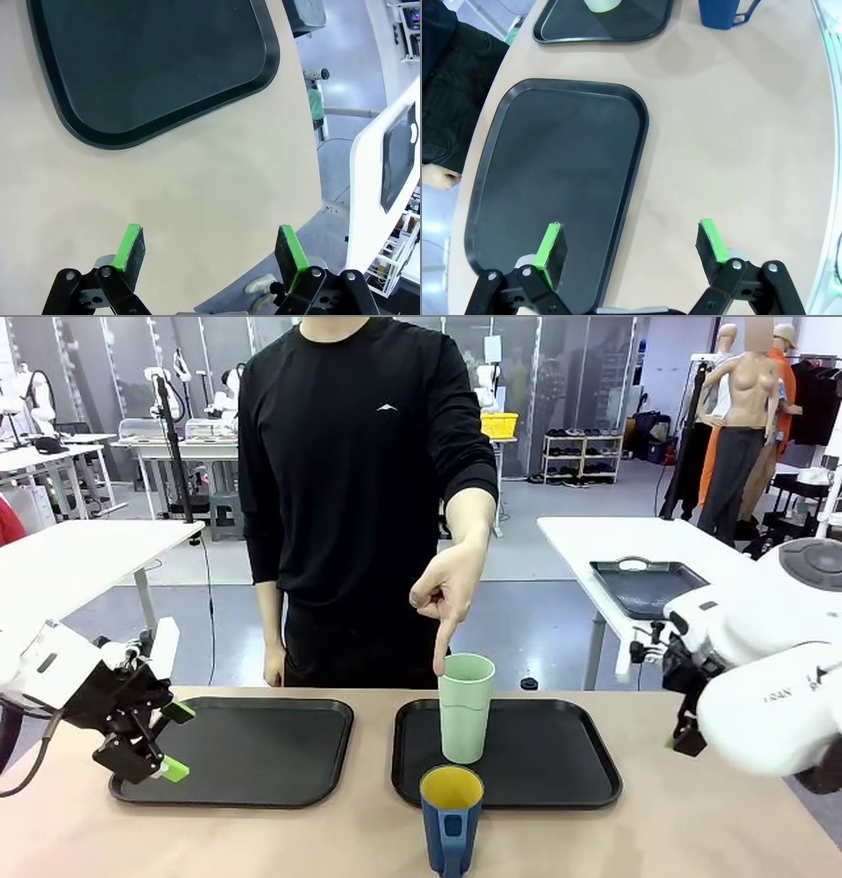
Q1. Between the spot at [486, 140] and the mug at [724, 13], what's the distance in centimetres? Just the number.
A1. 43.0

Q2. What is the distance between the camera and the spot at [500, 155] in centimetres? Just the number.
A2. 35.3

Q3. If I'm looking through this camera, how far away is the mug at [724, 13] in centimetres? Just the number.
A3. 28.0

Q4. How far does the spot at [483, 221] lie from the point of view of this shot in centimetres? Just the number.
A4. 33.5

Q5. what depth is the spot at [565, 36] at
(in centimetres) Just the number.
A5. 37.8

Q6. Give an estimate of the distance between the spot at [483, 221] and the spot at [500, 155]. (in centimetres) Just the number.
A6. 11.5

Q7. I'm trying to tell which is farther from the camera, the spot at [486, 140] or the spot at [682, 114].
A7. spot at [486, 140]

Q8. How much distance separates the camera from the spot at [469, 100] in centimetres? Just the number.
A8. 41.7

